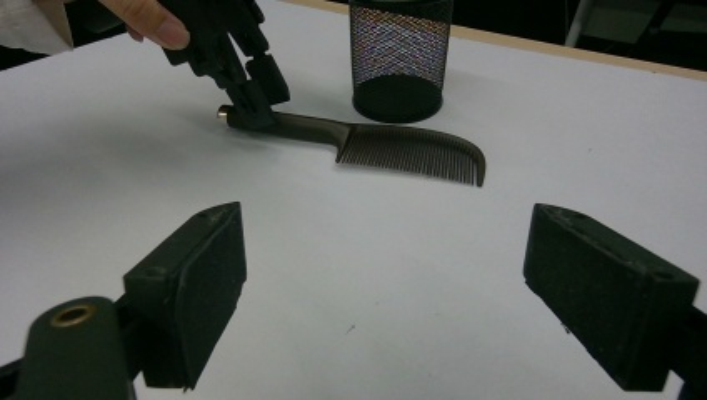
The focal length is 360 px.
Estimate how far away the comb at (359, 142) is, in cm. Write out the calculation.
True span ≈ 17.0 cm
Edge pixels: (268, 127), (483, 163)
Span in the image = √((483 − 268)² + (163 − 127)²) = 218 px
Depth = focal length × true span / span in the image = 360 × 17.0 / 218 = 28.1 cm
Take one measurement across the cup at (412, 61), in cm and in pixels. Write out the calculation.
True span ≈ 7.5 cm
Edge pixels: (352, 61), (446, 61)
Span in the image = 446 − 352 = 94 px
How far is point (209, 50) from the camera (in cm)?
22.6
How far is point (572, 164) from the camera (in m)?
0.261
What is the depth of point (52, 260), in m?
0.219
